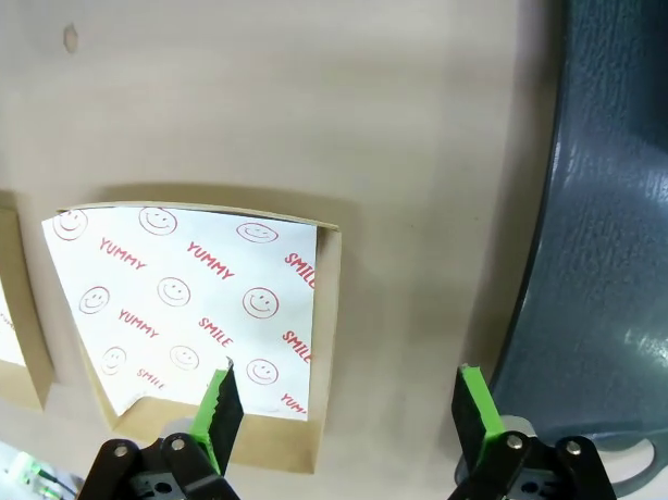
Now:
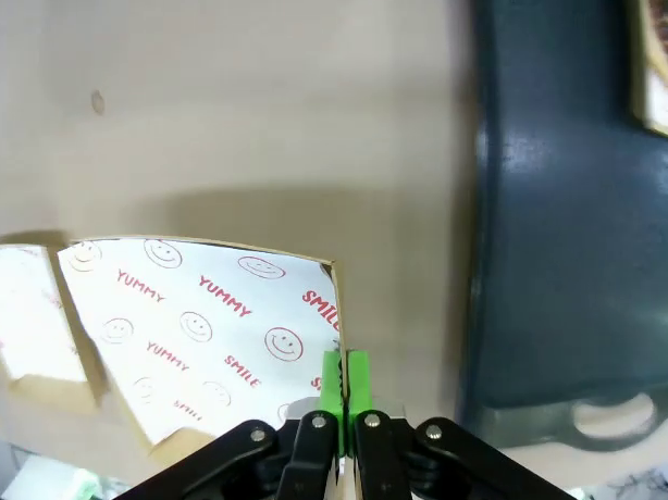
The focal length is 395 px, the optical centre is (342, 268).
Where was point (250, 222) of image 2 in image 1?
[240, 208]
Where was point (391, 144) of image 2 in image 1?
[433, 133]
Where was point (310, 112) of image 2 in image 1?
[337, 77]
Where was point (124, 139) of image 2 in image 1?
[95, 87]
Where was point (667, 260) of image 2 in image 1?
out of view
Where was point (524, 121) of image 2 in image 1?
[591, 133]
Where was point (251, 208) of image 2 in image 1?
[244, 190]
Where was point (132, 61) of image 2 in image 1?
out of view
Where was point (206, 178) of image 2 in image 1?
[190, 146]
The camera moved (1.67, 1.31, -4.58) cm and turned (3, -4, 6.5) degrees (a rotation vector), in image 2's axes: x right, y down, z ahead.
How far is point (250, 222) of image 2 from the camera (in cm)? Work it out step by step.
In image 1: (240, 208)
Lens distortion: small
With the camera's turn undone = (240, 208) rotated by (-3, 4, -6.5) degrees = (265, 240)
Disparity in y = 240 - 222 = 18 px
Pixels from centre = 240 - 268 = -28 px
Depth = (focal length * move down - pixels from centre * move ahead) / disparity = (395 * 1.31 - (-28) * (-4.58)) / 18 = (517.45 - 128.24) / 18 = 389.21 / 18 = 21.6 cm
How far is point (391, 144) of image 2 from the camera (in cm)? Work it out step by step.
In image 1: (433, 133)
Lens distortion: too large to triangulate
Depth ≈ 20.1 cm
